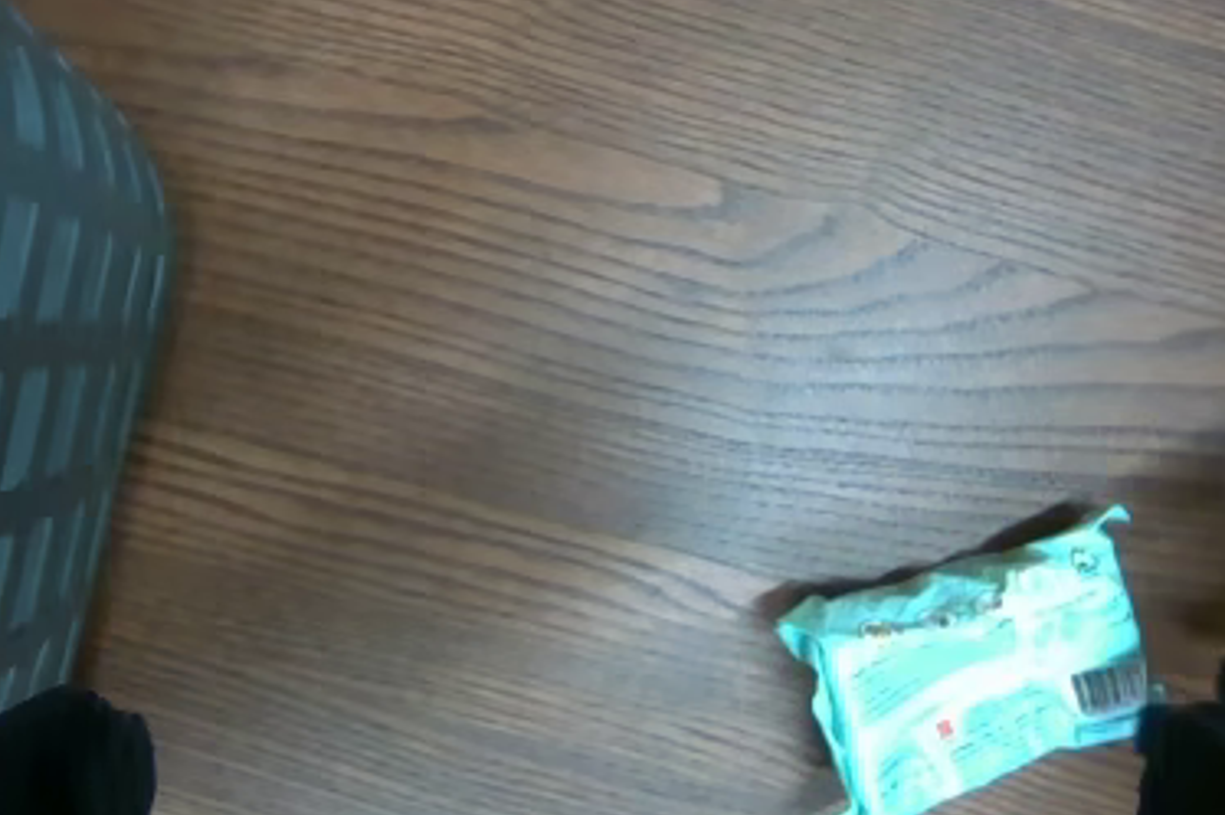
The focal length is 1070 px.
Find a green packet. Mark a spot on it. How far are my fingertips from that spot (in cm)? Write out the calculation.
Where the fingertips would meet: at (628, 753), depth ≈ 9.5 cm
Green packet: at (980, 656), depth ≈ 33.4 cm
Ahead = object depth − fingertip depth = 33.4 − 9.5 = 23.9 cm
Right of the fingertips ≈ 10.8 cm
Down from the fingertips ≈ 5.4 cm
Total distance = √(ahead² + right² + down²) = √(23.9² + 10.8² + 5.4²) = 26.8 cm
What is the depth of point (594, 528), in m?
0.351
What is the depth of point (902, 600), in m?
0.337
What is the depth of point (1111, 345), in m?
0.361
